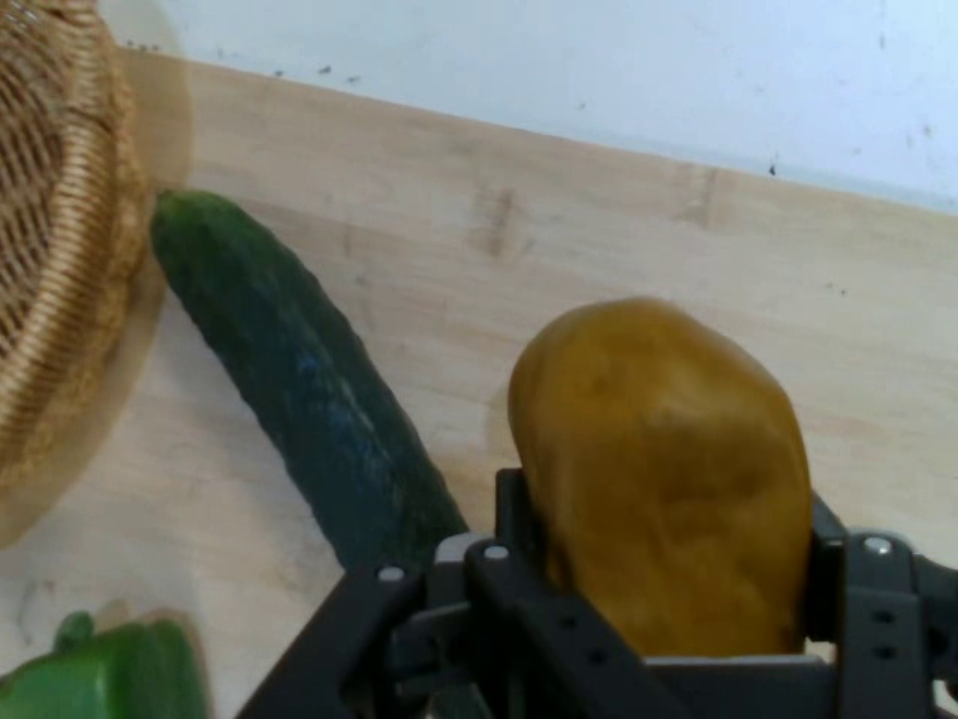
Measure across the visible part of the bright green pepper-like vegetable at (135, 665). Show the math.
Real size ≈ 5.5 cm
Endpoints: (20, 665), (199, 665)
Size in the image = 199 − 20 = 179 px
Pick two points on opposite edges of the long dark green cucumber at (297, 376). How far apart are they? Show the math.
Real size ≈ 4.0 cm
Endpoints: (248, 406), (360, 339)
Size in the image = √((360 − 248)² + (406 − 339)²) = 131 px
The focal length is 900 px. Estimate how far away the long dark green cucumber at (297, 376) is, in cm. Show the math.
Distance from the camera = focal length × real size / size in the image = 900 × 4.0 / 131 = 27.5 cm
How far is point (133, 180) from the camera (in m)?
0.28
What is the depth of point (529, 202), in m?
0.32
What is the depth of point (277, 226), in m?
0.33
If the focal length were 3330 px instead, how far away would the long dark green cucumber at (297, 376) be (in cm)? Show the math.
Distance from the camera = focal length × real size / size in the image = 3330 × 4.0 / 131 = 101.7 cm
